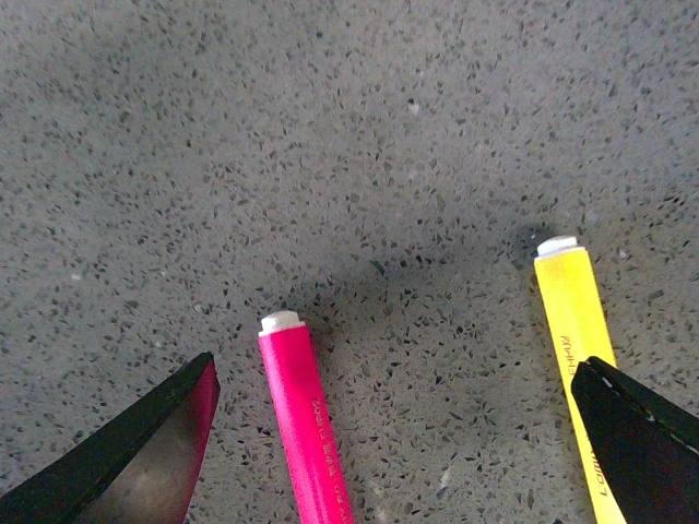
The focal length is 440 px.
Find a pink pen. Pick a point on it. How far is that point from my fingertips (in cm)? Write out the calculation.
Where the fingertips would meet: at (383, 365), depth ≈ 10.0 cm
Pink pen: at (285, 338), depth ≈ 12.9 cm
Ahead = object depth - fingertip depth = 12.9 - 10.0 = 2.9 cm
Right of the fingertips ≈ -2.7 cm
Down from the fingertips ≈ -0.1 cm
Distance = √(ahead² + right² + down²) = √(2.9² + (-2.7)² + (-0.1)²) = 4.0 cm
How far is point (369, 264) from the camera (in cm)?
14.2
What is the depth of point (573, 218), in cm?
13.7
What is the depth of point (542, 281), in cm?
13.0
